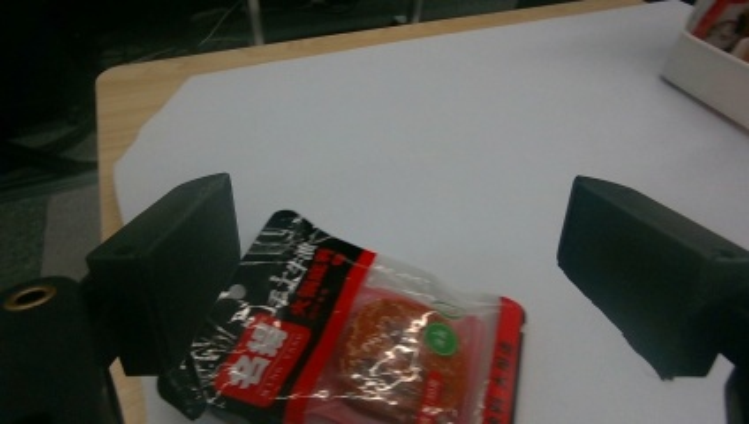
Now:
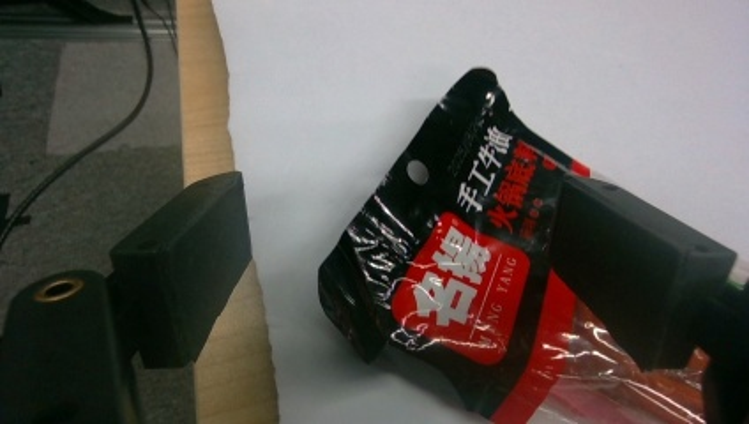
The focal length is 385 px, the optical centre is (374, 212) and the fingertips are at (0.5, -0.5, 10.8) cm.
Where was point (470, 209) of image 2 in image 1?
[279, 305]
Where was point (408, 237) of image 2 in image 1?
[229, 336]
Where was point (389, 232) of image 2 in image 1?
[217, 335]
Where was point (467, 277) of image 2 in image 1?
[267, 353]
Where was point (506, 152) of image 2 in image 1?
[311, 259]
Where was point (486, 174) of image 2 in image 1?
[292, 278]
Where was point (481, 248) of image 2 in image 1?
[281, 331]
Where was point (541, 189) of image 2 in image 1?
[330, 281]
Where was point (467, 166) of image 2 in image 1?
[277, 277]
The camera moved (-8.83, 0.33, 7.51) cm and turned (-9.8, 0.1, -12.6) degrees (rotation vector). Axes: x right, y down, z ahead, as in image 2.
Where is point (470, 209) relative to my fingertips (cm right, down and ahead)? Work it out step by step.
Same point in image 1: (279, 305)
Lens distortion: small
With the camera's turn undone = (279, 305) rotated by (9.8, -0.1, 12.6) degrees = (270, 216)
Shift in x = 270 - 470 = -200 px
Pixels from centre = 270 - 374 = -104 px
Depth = (focal length * move right - pixels from centre * move ahead) / shift = (385 * (-8.83) - (-104) * 7.51) / (-200) = (-3399.55 - (-781.04)) / (-200) = -2618.51 / (-200) = 13.1 cm
Right of the camera = (x - centre x) * depth / focal length = (470 - 374) * 13.1 / 385 = 3.3 cm
Down from the camera = (y - centre y) * depth / focal length = (209 - 212) * 13.1 / 385 = -0.1 cm
Offset = (right, down, depth) - fingertips = (3.3, -0.1, 13.1) - (0.5, -0.5, 10.8) = (2.8, 0.4, 2.3) cm
Would the fingertips close on that exact spot? no
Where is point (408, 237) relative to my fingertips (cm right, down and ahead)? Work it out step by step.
Same point in image 1: (229, 336)
Lens distortion: small
With the camera's turn undone = (229, 336) rotated by (9.8, -0.1, 12.6) degrees = (217, 234)
Shift in x = 217 - 408 = -191 px
Pixels from centre = 217 - 374 = -157 px
Depth = (focal length * move right - pixels from centre * move ahead) / shift = (385 * (-8.83) - (-157) * 7.51) / (-191) = (-3399.55 - (-1179.07)) / (-191) = -2220.48 / (-191) = 11.6 cm
Right of the camera = (x - centre x) * depth / focal length = (408 - 374) * 11.6 / 385 = 1.0 cm
Down from the camera = (y - centre y) * depth / focal length = (237 - 212) * 11.6 / 385 = 0.8 cm
Offset = (right, down, depth) - fingertips = (1.0, 0.8, 11.6) - (0.5, -0.5, 10.8) = (0.5, 1.3, 0.8) cm
Would the fingertips close on that exact spot? maybe
